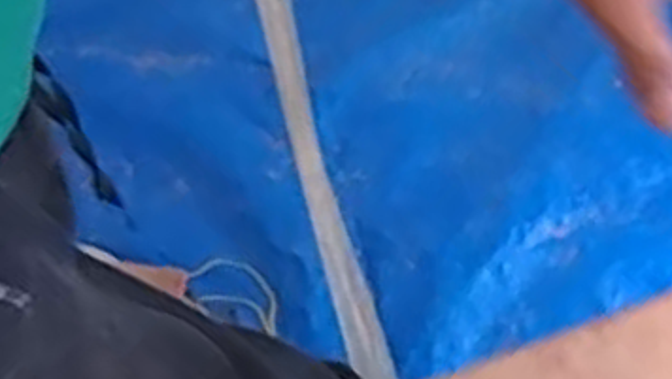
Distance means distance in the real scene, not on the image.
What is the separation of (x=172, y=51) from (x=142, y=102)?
0.076 metres

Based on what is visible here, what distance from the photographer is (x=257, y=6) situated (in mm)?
1501

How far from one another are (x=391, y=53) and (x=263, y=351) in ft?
1.986

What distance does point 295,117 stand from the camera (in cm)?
146.0

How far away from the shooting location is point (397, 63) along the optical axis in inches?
58.56

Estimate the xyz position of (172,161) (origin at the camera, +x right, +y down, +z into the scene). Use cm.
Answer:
(-18.7, -3.2, 142.9)

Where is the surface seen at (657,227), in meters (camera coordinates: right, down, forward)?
(0.373, 0.043, 1.376)

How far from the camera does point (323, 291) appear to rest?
137.2 cm

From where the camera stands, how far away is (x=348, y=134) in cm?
145.0

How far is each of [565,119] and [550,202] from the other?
0.111m

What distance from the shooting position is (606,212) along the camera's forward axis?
1388mm

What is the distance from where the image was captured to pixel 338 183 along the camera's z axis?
56.15 inches

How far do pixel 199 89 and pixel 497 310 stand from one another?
442 mm

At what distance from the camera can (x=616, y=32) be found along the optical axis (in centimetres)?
50.9

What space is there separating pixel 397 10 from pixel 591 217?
1.182 feet

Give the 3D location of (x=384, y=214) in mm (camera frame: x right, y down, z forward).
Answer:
(57, 29, 1409)

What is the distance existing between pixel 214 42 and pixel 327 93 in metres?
0.151

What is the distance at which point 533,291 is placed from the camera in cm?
136.9
